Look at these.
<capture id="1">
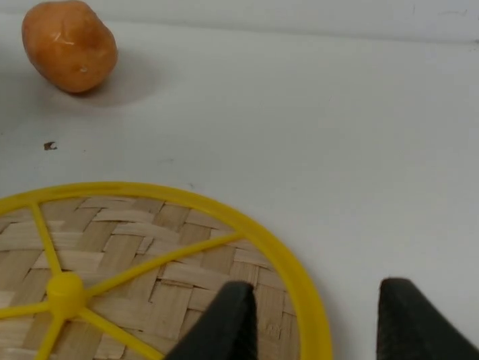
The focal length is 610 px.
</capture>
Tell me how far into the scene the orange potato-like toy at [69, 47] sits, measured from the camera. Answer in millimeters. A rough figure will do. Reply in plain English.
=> 427mm, roughly.
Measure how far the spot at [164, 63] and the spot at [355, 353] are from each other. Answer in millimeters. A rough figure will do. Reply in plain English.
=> Around 313mm.
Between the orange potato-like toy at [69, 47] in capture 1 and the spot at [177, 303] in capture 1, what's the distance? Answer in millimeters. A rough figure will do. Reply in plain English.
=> Looks like 230mm.
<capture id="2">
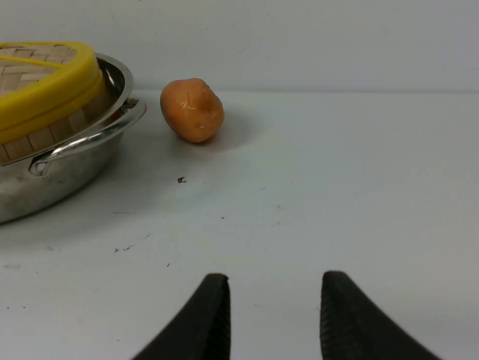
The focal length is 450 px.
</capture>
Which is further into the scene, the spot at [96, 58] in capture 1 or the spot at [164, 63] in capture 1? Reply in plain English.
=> The spot at [164, 63] in capture 1 is further.
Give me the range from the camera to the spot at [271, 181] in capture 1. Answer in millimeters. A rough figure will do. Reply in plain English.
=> Maybe 384mm.
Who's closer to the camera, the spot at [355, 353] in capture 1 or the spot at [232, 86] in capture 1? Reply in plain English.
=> The spot at [355, 353] in capture 1 sits closer.
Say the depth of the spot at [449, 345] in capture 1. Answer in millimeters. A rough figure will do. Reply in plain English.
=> It's roughly 88mm from the lens.
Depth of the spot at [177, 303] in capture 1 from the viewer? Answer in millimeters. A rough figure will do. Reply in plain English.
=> Roughly 271mm from the viewpoint.
